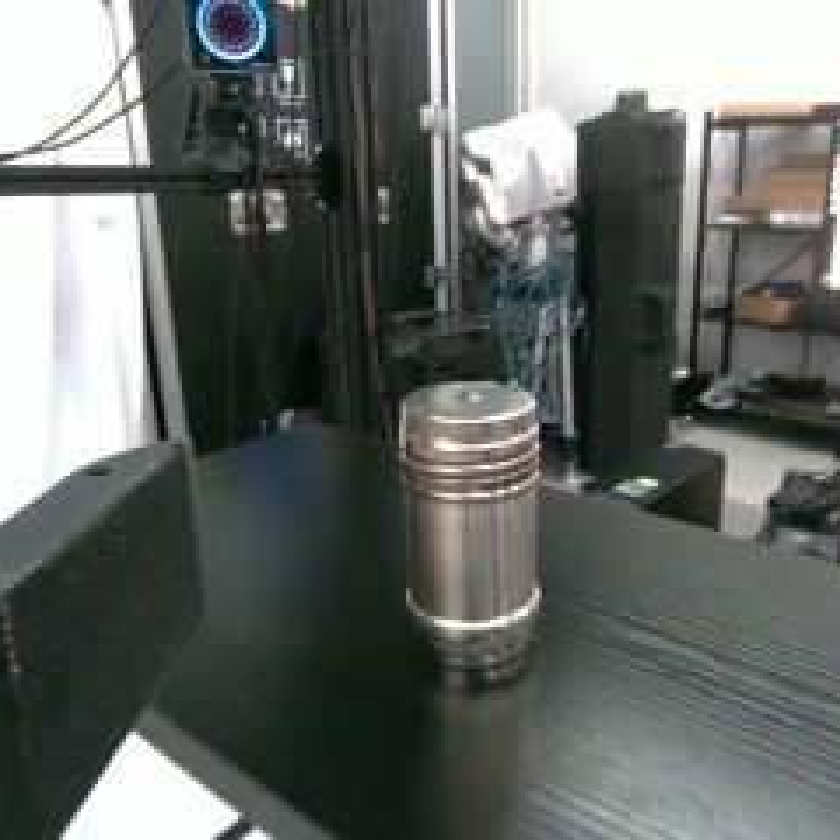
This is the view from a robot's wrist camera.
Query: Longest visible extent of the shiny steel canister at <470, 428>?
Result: Somewhere around 0.084 meters.
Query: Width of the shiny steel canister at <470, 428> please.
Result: Best guess: 0.037 meters.
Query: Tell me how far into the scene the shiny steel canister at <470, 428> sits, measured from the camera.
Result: The depth is 0.207 meters.
